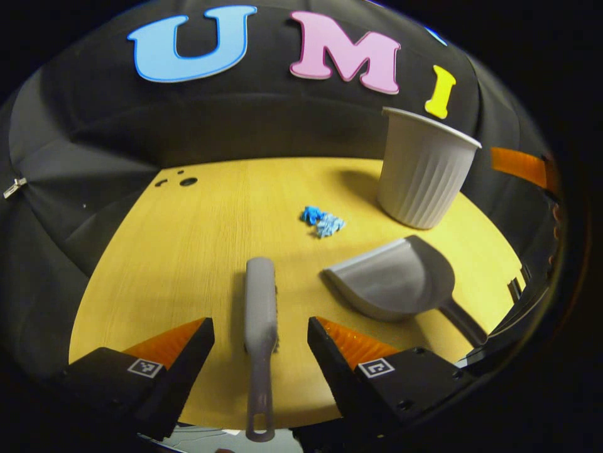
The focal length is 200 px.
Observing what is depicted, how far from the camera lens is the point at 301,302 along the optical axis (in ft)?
0.874

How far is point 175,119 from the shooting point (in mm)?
409

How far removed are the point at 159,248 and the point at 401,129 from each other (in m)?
0.533

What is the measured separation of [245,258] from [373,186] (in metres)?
0.428

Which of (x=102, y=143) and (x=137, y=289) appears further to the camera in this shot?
(x=102, y=143)

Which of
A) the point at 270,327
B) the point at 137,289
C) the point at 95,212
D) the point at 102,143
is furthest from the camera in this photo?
the point at 95,212

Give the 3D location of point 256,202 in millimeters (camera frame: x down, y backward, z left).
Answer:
(-61, -441, 100)

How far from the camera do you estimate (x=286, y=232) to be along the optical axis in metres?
0.375

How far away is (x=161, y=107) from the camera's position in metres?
0.359

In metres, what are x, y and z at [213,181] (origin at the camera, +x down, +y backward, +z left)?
(-0.146, -0.511, 0.241)

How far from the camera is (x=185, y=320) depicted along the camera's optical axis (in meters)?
0.216

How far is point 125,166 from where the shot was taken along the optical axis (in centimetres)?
44.0

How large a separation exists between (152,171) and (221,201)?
1.135ft

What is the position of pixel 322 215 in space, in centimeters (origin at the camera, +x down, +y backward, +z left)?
(-2.5, -40.6, -4.3)

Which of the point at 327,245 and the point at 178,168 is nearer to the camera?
the point at 327,245

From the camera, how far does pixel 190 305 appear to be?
0.775ft

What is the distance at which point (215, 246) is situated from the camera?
0.330 meters

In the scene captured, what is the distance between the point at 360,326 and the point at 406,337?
3.20 inches

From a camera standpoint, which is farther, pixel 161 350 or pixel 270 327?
pixel 270 327

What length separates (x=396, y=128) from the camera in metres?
0.323

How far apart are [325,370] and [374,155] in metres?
0.772

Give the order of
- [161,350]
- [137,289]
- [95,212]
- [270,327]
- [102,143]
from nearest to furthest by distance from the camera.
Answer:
[161,350] → [270,327] → [137,289] → [102,143] → [95,212]

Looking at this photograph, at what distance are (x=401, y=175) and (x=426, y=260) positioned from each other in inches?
7.55
